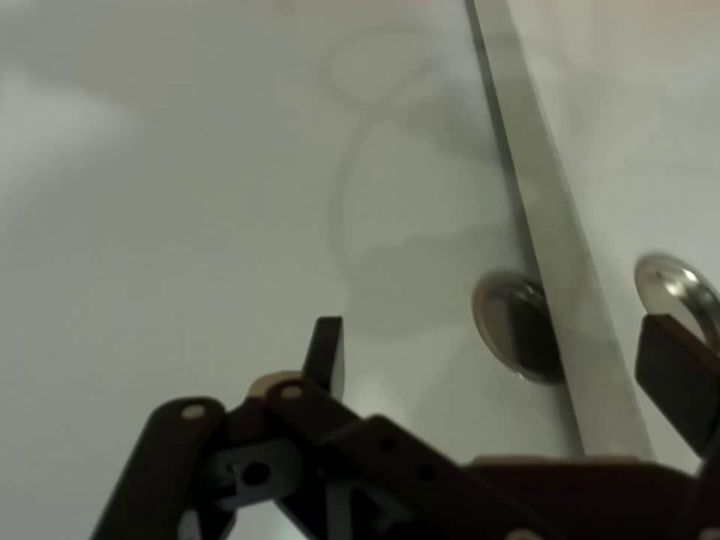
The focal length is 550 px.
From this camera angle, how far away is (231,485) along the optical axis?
11.3 centimetres

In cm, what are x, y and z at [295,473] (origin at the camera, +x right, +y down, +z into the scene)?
(-1.3, 4.3, 11.7)

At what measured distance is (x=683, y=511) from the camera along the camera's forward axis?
0.072m

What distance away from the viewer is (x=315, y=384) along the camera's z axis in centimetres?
12.0

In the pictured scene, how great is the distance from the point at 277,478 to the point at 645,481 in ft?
0.233

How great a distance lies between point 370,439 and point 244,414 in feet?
0.115

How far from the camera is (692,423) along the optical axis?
0.419ft

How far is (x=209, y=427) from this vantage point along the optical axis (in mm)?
104

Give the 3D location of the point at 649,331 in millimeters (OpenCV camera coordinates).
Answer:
(81, 17, 150)

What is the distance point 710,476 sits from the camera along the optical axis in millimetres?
79

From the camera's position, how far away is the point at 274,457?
115 millimetres

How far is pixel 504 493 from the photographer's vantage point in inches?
3.41

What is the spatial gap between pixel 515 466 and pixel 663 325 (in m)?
0.078

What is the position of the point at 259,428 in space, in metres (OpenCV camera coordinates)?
(-0.020, 0.032, 0.113)

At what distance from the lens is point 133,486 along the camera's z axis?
9.0 centimetres
